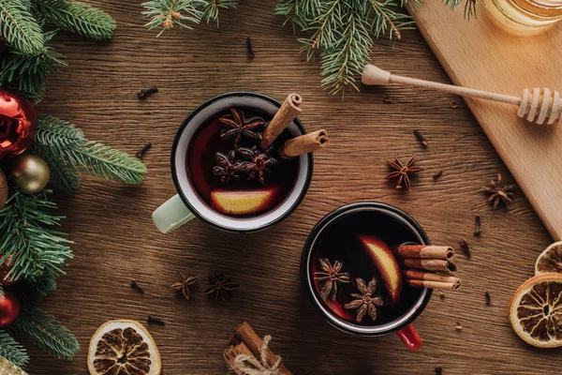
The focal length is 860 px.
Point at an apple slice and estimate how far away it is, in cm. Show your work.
Location: (384, 265)
Opposite edges: (370, 236), (399, 297)
Apparent size = √((399 − 370)² + (297 − 236)²) = 68 px
Real size ≈ 4.5 cm
Distance from the camera = focal length × real size ÷ apparent size = 860 × 4.5 ÷ 68 = 56.9 cm
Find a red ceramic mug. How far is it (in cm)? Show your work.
Location: (368, 219)
Opposite edges: (344, 206), (409, 349)
Apparent size = √((409 − 344)² + (349 − 206)²) = 157 px
Real size ≈ 10.3 cm
Distance from the camera = focal length × real size ÷ apparent size = 860 × 10.3 ÷ 157 = 56.4 cm
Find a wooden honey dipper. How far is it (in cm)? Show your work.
Location: (525, 103)
Opposite edges: (362, 73), (561, 109)
Apparent size = √((561 − 362)² + (109 − 73)²) = 202 px
Real size ≈ 13.8 cm
Distance from the camera = focal length × real size ÷ apparent size = 860 × 13.8 ÷ 202 = 58.8 cm
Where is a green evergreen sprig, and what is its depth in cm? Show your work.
Location: (81, 156)
Opposite edges: (34, 139), (141, 178)
Apparent size = √((141 − 34)² + (178 − 139)²) = 114 px
Real size ≈ 7.7 cm
Distance from the camera = focal length × real size ÷ apparent size = 860 × 7.7 ÷ 114 = 58.1 cm
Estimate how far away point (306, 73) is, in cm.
60.8
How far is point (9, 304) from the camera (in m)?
0.572
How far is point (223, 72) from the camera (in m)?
0.607
